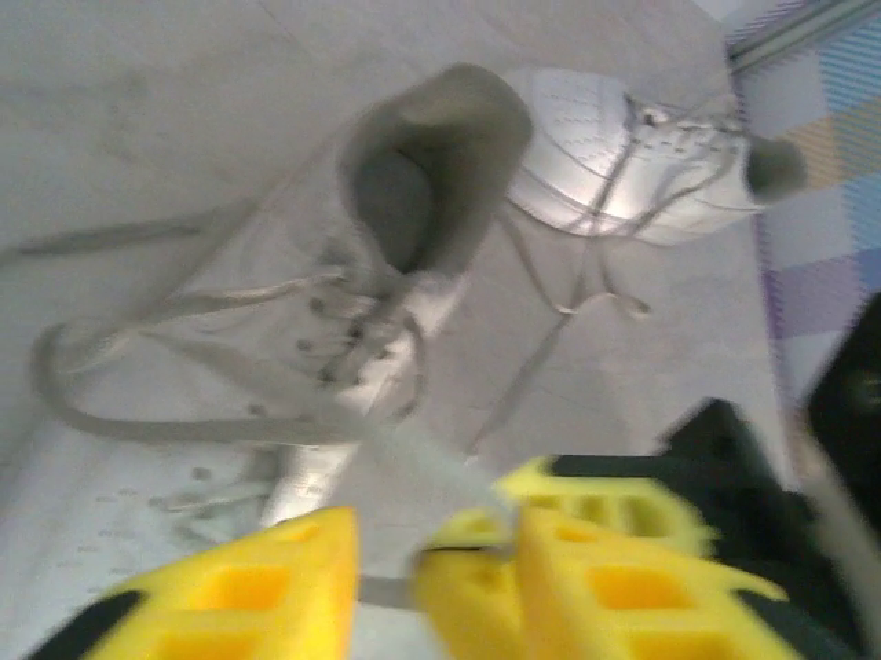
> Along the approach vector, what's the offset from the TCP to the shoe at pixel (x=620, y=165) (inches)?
Still 12.5 inches.
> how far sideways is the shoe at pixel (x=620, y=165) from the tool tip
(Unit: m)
Maybe 0.130 metres right.
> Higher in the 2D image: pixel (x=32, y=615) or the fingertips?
The fingertips are higher in the 2D image.
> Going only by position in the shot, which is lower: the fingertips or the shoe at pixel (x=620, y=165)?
In the shot, the fingertips appear lower than the shoe at pixel (x=620, y=165).
